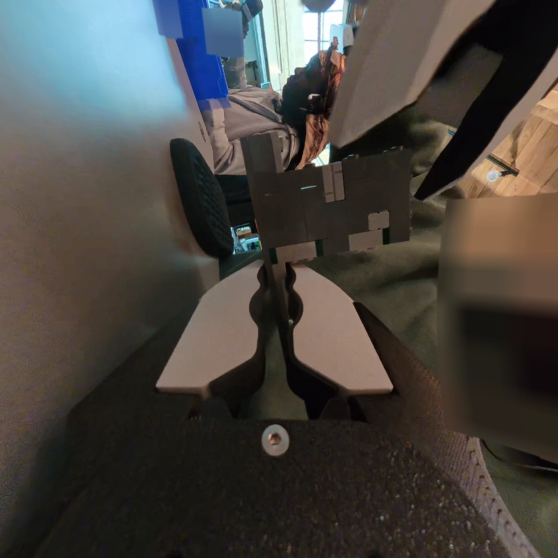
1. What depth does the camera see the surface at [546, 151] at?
2047 millimeters
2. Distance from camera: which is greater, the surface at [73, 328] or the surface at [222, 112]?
the surface at [222, 112]
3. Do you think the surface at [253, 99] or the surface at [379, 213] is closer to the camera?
the surface at [379, 213]
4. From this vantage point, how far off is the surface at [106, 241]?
109 millimeters
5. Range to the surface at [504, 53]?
97 millimeters
